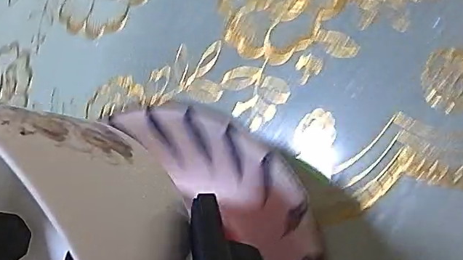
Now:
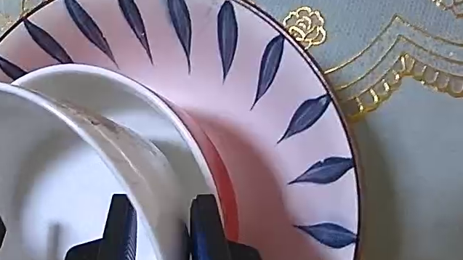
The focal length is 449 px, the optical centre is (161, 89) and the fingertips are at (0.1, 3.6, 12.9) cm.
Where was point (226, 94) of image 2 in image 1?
[241, 195]
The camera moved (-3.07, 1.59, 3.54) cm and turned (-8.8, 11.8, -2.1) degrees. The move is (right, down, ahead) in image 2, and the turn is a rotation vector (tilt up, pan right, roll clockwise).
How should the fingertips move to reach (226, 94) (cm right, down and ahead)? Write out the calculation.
Same point in image 1: (241, 195)
Lens distortion: small
Corrected for the turn = (241, 195) rotated by (8.8, -11.8, 2.1) degrees = (144, 124)
Shift in x = 144 − 226 = -82 px
Pixels from centre = 144 − 161 = -17 px
Depth = (focal length × move right − pixels from centre × move ahead) ÷ shift = (449 × (-3.07) − (-17) × 3.54) ÷ (-82) = (-1378.43 − (-60.18)) ÷ (-82) = -1318.25 ÷ (-82) = 16.1 cm
Right of the camera = (x − centre x) × depth ÷ focal length = (226 − 161) × 16.1 ÷ 449 = 2.3 cm
Down from the camera = (y − centre y) × depth ÷ focal length = (94 − 89) × 16.1 ÷ 449 = 0.2 cm
From the fingertips = (right, down, depth) − fingertips = (2.3, 0.2, 16.1) − (0.1, 3.6, 12.9) = (2.2, -3.4, 3.2) cm
Between the fingers? no
